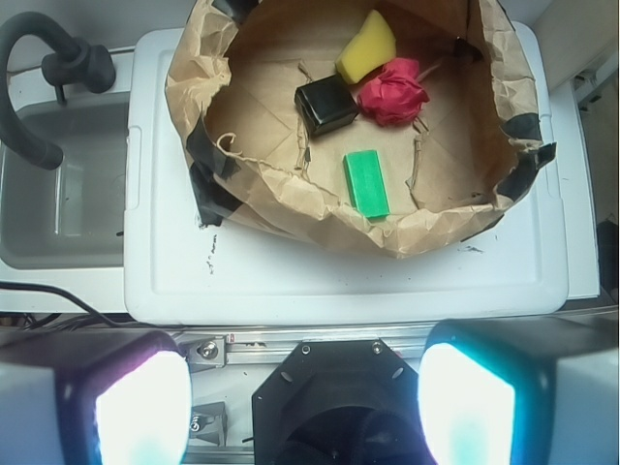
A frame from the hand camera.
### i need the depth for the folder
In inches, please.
I can't tell, because I don't see any folder.

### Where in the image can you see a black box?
column 325, row 104

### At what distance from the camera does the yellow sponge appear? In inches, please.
10.9 in

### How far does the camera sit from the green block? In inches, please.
11.2 in

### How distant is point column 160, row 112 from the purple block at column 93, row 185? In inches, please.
I can't see the purple block here.

